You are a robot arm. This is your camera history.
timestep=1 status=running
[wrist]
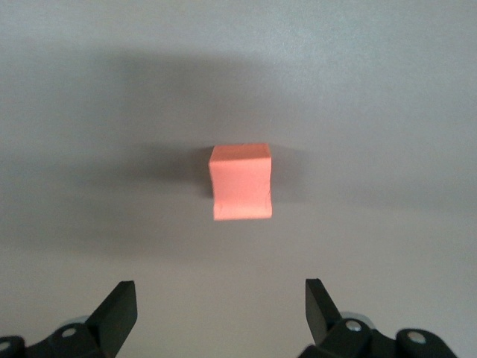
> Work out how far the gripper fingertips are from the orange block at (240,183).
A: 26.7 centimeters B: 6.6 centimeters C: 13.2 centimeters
C
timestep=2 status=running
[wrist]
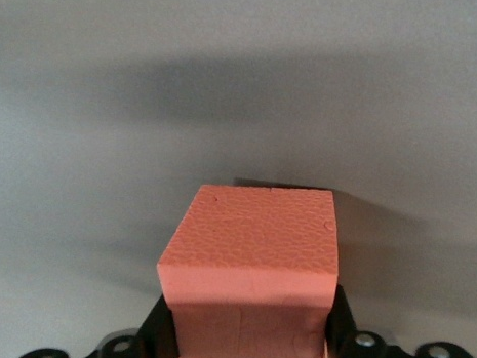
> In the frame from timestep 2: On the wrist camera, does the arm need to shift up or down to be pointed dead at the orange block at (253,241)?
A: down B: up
B
